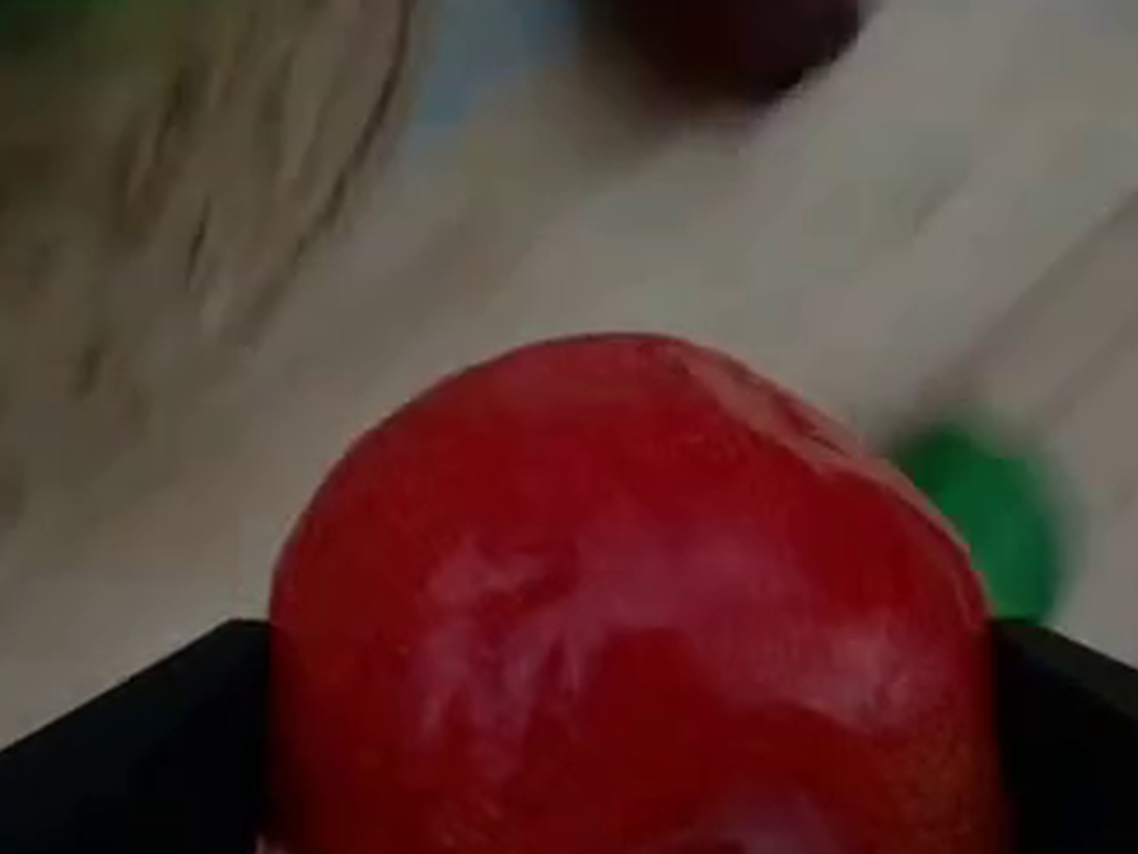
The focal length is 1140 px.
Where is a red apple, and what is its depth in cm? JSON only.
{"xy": [635, 838], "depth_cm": 8.4}
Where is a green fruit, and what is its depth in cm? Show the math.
Pixel: (978, 477)
Endpoints: (943, 425), (1059, 596)
Span in the image = √((1059 − 943)² + (596 − 425)²) = 207 px
Actual span ≈ 6.1 cm
Depth = focal length × actual span / span in the image = 1140 × 6.1 / 207 = 33.6 cm
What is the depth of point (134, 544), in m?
0.29
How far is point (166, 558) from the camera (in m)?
0.29
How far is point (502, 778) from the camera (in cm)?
8.4
